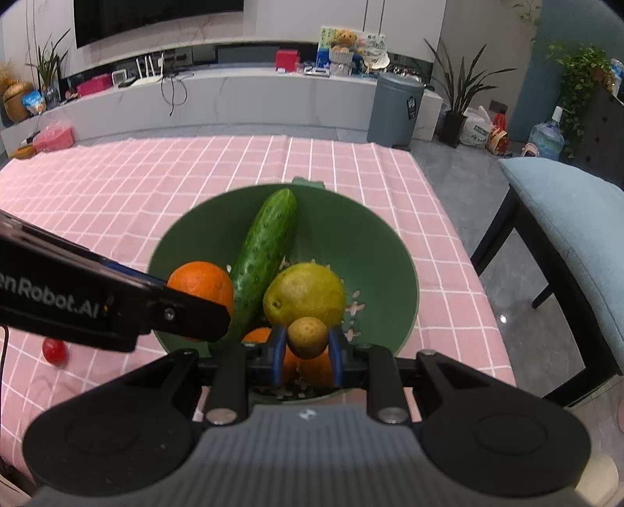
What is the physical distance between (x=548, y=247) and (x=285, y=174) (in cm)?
43.0

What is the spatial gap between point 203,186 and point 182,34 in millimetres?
1680

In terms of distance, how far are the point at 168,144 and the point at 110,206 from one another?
0.196 meters

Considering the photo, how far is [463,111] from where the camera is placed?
1.478 m

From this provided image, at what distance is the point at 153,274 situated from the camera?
18.3 cm

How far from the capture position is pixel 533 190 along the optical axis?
1.132 ft

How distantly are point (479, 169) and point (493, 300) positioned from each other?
1057mm

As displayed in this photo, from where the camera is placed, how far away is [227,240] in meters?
0.263

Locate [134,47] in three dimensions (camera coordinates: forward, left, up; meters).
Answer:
(1.246, 1.137, 1.412)

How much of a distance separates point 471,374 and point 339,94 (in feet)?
5.367

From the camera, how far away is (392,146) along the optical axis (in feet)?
4.560

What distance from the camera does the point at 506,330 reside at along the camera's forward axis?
71.0 cm

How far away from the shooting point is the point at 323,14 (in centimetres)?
122.7

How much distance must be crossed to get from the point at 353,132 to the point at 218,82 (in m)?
0.816

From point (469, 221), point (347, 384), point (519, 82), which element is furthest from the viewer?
point (519, 82)

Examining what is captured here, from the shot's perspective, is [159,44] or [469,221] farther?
[159,44]

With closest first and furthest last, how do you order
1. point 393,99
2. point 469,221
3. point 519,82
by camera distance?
1. point 469,221
2. point 393,99
3. point 519,82

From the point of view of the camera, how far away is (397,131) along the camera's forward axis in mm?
1332

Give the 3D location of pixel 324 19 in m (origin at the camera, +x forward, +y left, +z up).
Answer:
(1.251, -0.092, 1.422)

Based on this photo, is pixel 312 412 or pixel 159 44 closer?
pixel 312 412

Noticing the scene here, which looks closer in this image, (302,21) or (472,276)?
(472,276)

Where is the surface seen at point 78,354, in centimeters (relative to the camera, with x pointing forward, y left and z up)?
(20.3, 21.9, -8.6)

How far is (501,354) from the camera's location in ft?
0.781
